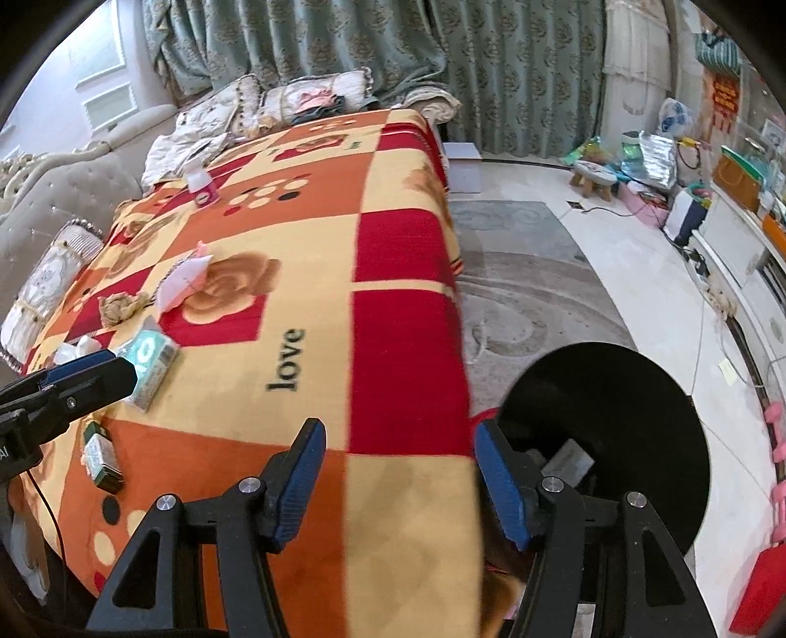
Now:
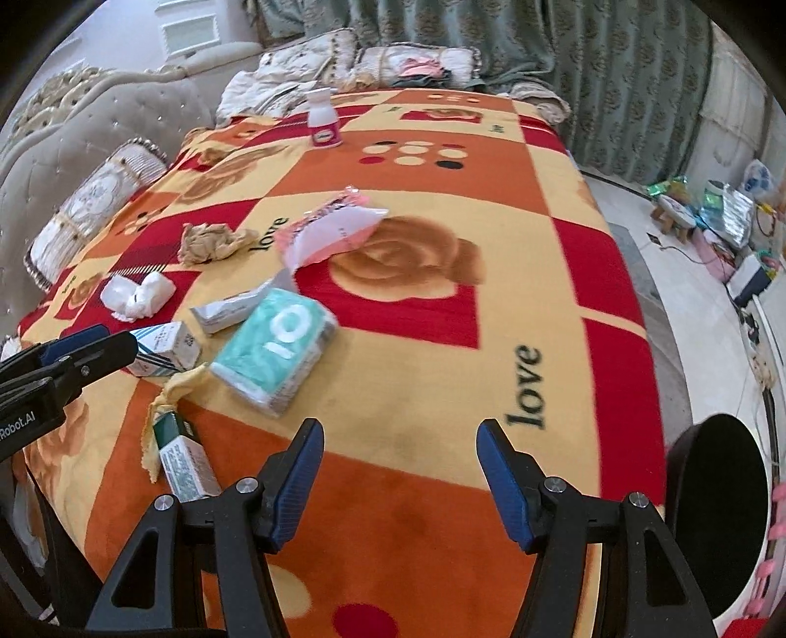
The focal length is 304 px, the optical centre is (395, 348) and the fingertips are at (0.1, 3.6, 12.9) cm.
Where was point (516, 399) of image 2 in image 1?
[276, 371]
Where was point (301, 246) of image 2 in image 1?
[161, 298]
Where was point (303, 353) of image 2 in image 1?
[151, 367]
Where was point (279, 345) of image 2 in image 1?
[140, 365]
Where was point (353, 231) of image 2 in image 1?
[193, 277]
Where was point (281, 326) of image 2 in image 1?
[142, 353]
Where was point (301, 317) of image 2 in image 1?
[150, 345]
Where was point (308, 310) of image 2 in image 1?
[154, 340]
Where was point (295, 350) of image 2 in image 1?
[147, 366]
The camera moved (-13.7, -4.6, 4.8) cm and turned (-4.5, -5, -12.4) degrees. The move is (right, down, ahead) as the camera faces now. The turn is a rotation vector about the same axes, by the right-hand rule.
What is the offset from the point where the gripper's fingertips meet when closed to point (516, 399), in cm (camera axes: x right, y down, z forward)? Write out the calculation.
Match in image 1: (276, 371)
Lens distortion: too large to triangulate
Depth ≈ 16.4 cm
Right of the camera ≈ 6.9 cm
Down from the camera ≈ 2.9 cm
From the fingertips = (right, down, depth) - fingertips = (6.9, 2.9, 16.4) - (0.1, 3.6, 12.9) = (6.8, -0.7, 3.5) cm
Between the fingers? no
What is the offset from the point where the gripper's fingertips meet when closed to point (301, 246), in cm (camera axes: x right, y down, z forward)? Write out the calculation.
Match in image 1: (161, 298)
Lens distortion: too large to triangulate
Depth ≈ 21.5 cm
Right of the camera ≈ -7.2 cm
Down from the camera ≈ -7.8 cm
From the fingertips = (right, down, depth) - fingertips = (-7.2, -7.8, 21.5) - (0.1, 3.6, 12.9) = (-7.3, -11.4, 8.6) cm
Between the fingers? no
